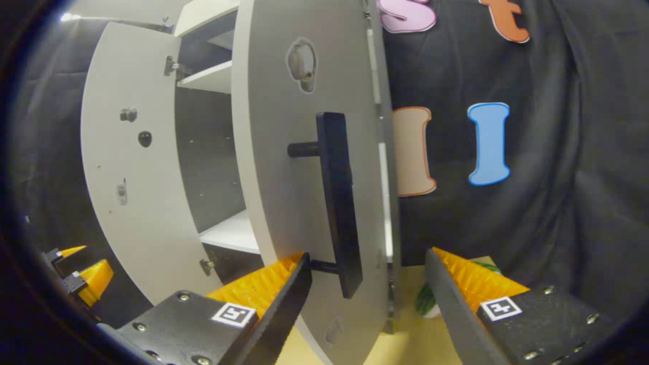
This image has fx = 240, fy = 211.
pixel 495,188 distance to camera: 57 cm
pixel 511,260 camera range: 60 cm
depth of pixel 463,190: 60 cm
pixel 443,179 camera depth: 61 cm
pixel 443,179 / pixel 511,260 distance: 49 cm
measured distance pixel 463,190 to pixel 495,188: 11 cm
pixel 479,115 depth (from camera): 53 cm
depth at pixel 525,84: 44 cm
